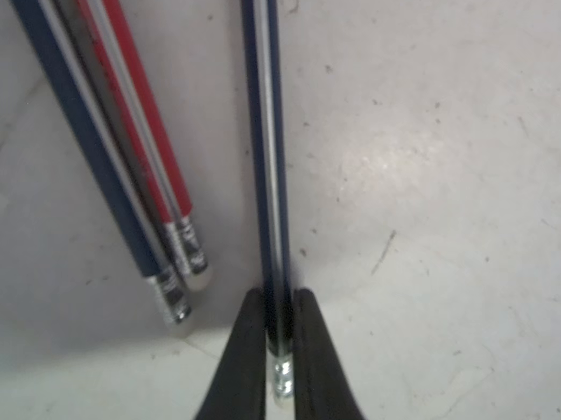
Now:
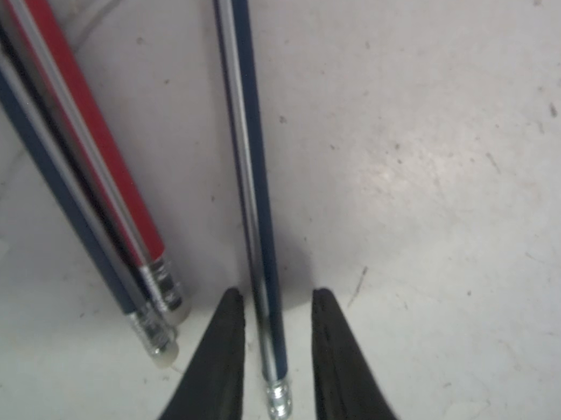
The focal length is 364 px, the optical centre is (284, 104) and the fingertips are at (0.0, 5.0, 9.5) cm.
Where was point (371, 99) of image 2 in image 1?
[417, 53]
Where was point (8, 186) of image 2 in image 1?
[14, 129]
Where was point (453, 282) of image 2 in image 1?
[473, 248]
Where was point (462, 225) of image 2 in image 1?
[488, 190]
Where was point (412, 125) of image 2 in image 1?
[454, 83]
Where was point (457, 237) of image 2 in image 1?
[483, 202]
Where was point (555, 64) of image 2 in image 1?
out of view
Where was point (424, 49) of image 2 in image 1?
[474, 4]
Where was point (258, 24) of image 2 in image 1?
out of view
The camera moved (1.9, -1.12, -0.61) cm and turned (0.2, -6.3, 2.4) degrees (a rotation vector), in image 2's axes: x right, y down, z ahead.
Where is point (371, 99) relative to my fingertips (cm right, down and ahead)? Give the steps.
In image 1: (417, 53)
Lens distortion: small
Corrected for the turn = (417, 53) rotated by (-0.2, 6.3, -2.4) degrees = (462, 45)
Parallax in x = 462 - 371 = 91 px
Pixels from centre = 462 - 284 = 178 px
Depth = (focal length · move right - pixels from centre · move ahead) / parallax = (364 · 1.9 - 178 · (-0.61)) / 91 = (691.6 - (-108.58)) / 91 = 800.18 / 91 = 8.8 cm
Right of the camera = (x - centre x) · depth / focal length = (371 - 284) · 8.8 / 364 = 2.1 cm
Down from the camera = (y - centre y) · depth / focal length = (99 - 104) · 8.8 / 364 = -0.1 cm
From the fingertips = (right, down, depth) - fingertips = (2.1, -0.1, 8.8) - (0.0, 5.0, 9.5) = (2.1, -5.1, -0.7) cm
Between the fingers? no
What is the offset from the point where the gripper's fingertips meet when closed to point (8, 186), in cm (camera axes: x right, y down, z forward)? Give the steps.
In image 1: (14, 129)
Lens distortion: small
Corrected for the turn = (14, 129) rotated by (-0.2, 6.3, -2.4) degrees = (73, 138)
Parallax in x = 73 - 8 = 65 px
Pixels from centre = 73 - 284 = -211 px
Depth = (focal length · move right - pixels from centre · move ahead) / parallax = (364 · 1.9 - (-211) · (-0.61)) / 65 = (691.6 - 128.71) / 65 = 562.89 / 65 = 8.7 cm
Right of the camera ≈ -6.6 cm
Down from the camera ≈ 1.8 cm
From the fingertips = (right, down, depth) - fingertips = (-6.6, 1.8, 8.7) - (0.0, 5.0, 9.5) = (-6.6, -3.2, -0.8) cm
Between the fingers? no
